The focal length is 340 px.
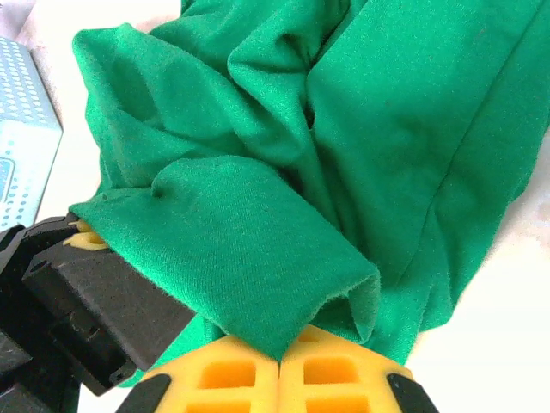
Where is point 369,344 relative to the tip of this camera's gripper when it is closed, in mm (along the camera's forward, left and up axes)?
(52, -40, -23)

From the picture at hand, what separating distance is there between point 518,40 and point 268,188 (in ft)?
0.331

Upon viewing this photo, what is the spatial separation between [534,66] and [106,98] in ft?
0.716

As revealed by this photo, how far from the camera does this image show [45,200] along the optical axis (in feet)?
1.658

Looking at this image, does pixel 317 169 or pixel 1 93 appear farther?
pixel 1 93

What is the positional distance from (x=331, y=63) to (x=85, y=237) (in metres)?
0.126

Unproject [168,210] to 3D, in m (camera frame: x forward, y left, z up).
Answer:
(0.110, 0.035, 0.000)

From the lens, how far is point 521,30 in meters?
0.115

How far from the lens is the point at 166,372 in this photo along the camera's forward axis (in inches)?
2.55

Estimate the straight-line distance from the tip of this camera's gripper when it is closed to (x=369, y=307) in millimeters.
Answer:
42

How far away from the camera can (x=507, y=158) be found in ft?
0.396

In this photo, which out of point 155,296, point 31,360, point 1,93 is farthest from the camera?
point 1,93

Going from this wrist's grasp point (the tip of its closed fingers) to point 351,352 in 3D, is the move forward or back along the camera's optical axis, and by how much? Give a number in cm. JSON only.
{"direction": "back", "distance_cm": 2.2}

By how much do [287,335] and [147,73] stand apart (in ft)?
0.588

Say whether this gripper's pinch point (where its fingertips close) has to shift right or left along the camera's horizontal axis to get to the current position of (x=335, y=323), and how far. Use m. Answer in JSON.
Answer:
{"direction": "right", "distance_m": 0.024}

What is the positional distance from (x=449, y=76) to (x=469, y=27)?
1.7 cm

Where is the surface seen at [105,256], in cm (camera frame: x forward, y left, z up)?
(11.9, 6.0, -1.6)

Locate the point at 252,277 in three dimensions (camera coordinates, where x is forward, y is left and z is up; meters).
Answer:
(0.084, 0.006, -0.017)

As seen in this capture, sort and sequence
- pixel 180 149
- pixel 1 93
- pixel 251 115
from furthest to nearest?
pixel 1 93 → pixel 180 149 → pixel 251 115

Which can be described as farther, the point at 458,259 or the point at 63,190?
the point at 63,190

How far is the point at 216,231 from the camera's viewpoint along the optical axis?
3.80 inches

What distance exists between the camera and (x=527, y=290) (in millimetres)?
127

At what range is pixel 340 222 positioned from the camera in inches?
5.88

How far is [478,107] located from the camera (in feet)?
0.405

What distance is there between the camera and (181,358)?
0.230 ft

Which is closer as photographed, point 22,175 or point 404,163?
point 404,163
